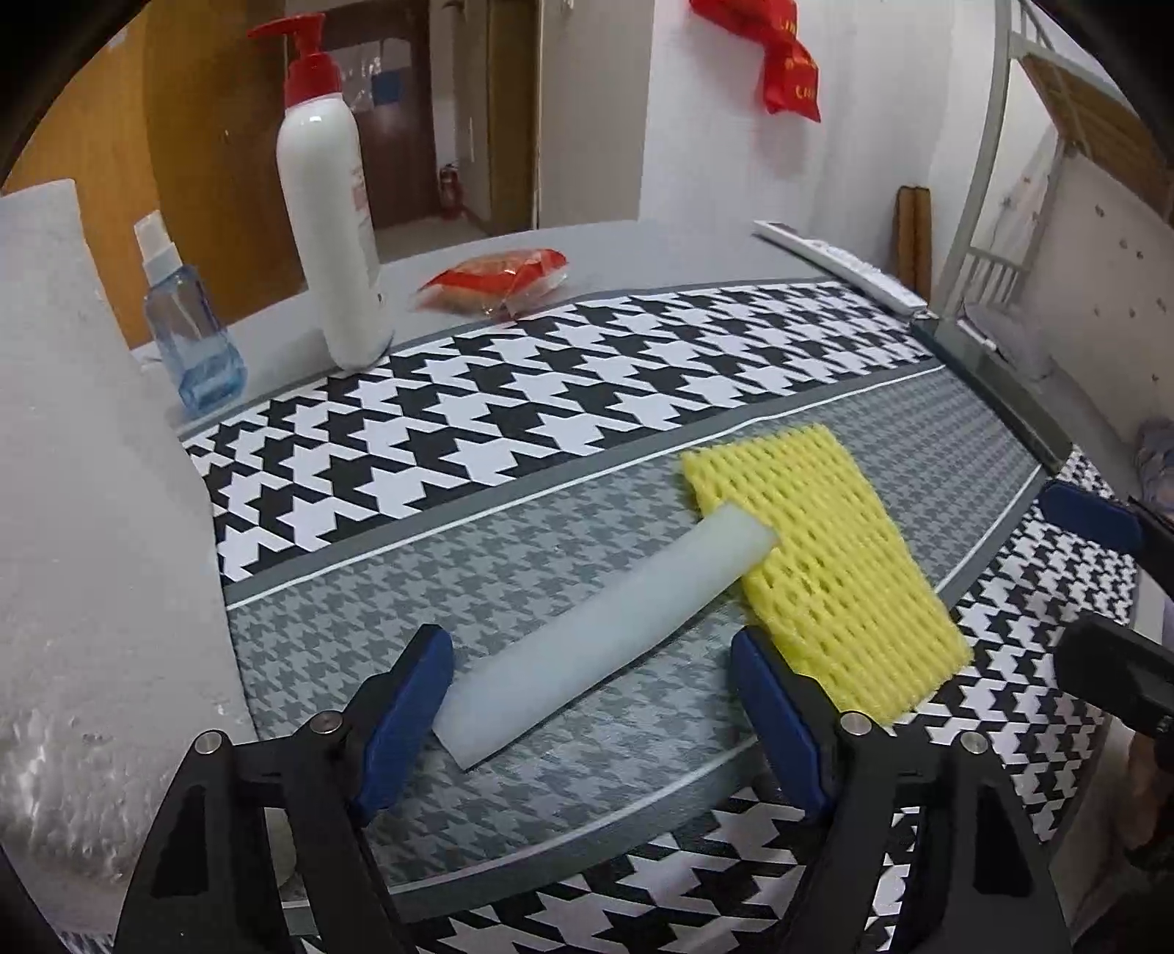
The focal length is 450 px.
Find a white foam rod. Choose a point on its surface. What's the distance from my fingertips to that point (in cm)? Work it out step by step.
Where the fingertips would meet: at (589, 628), depth ~ 13.1 cm
White foam rod: at (511, 690), depth ~ 10.4 cm
Forward = object depth - fingertip depth = 10.4 - 13.1 = -2.7 cm
Right of the fingertips ~ -1.9 cm
Down from the fingertips ~ 0.9 cm
Distance = sqrt(forward**2 + right**2 + down**2) = sqrt((-2.7)**2 + (-1.9)**2 + 0.9**2) = 3.4 cm
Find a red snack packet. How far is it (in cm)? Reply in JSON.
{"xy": [503, 282], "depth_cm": 22.7}
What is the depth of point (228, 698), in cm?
9.6
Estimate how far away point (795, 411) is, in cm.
19.5
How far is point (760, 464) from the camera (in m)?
0.155
